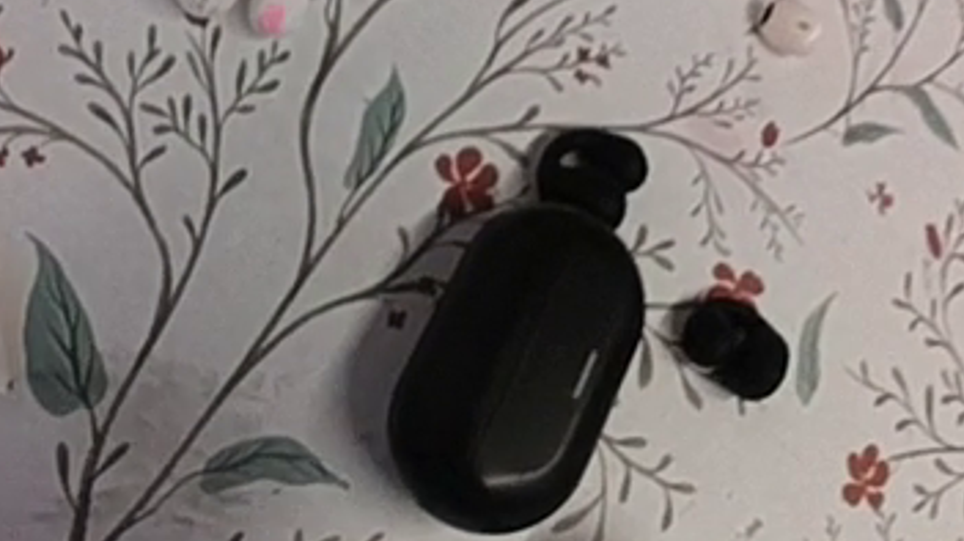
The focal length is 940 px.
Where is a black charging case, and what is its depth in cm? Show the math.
Position in the image: (528, 344)
Edge pixels: (445, 521), (592, 220)
Apparent span = sqrt((592 - 445)^2 + (521 - 220)^2) = 335 px
Physical span ≈ 6.3 cm
Distance = focal length * physical span / apparent span = 940 * 6.3 / 335 = 17.7 cm
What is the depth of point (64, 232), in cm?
16.1
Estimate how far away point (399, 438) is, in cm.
16.2
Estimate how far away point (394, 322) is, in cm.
18.1
